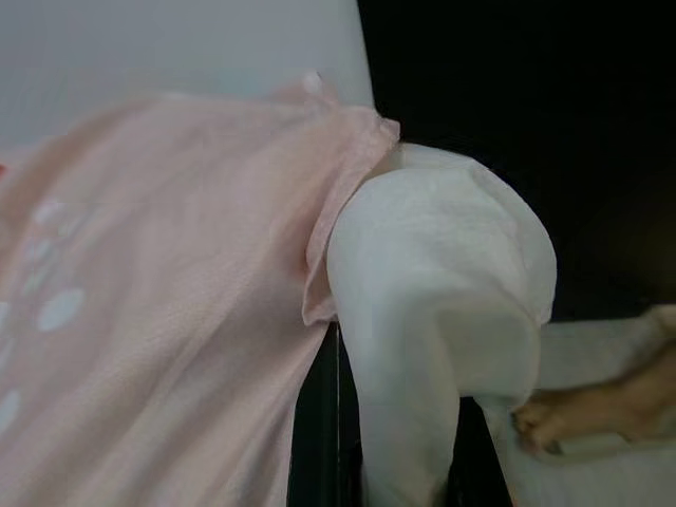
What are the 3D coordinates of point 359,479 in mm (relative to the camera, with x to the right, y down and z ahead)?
(3, 35, 65)

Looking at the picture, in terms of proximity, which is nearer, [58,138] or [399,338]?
[399,338]

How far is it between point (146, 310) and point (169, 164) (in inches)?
2.87

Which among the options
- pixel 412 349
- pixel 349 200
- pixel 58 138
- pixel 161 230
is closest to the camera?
pixel 412 349

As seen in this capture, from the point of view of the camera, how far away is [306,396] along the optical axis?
0.236 feet

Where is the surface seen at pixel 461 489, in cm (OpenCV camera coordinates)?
(1.8, 3.6, 6.3)

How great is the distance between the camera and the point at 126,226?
143mm

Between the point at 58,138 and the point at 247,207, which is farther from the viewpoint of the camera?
the point at 58,138

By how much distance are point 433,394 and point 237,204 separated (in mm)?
75

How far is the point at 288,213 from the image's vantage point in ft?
0.342

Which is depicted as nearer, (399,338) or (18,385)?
(399,338)

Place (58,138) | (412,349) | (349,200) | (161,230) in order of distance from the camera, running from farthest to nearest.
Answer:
(58,138)
(161,230)
(349,200)
(412,349)

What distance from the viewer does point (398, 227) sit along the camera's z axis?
0.241 feet

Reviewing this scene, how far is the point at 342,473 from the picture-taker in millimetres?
63

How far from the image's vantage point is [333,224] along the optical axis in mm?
92

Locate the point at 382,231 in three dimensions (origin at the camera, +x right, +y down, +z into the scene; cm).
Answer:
(0.8, -0.3, 7.4)

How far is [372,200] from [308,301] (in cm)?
2.9

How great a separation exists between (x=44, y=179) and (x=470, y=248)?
19.2cm

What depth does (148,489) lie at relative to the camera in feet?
0.313

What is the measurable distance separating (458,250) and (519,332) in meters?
0.016

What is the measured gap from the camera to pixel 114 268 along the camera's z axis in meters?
0.128

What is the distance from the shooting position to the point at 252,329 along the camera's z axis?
10.2cm

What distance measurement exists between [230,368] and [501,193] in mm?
72
